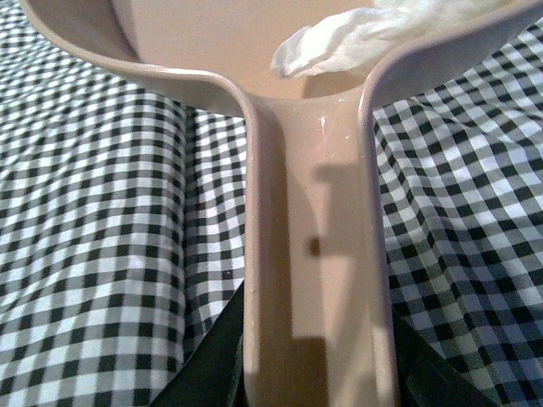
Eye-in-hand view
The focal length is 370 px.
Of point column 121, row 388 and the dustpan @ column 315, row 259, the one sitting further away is point column 121, row 388.
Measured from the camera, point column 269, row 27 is 172 millimeters away.
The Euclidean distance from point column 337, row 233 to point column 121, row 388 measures 192 millimeters.
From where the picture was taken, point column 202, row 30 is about 179 millimeters away.
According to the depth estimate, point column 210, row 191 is 375 millimeters from the camera.
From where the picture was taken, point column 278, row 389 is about 74 millimeters away.
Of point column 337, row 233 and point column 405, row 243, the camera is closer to point column 337, row 233.
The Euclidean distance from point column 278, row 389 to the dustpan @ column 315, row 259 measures 30 millimeters.
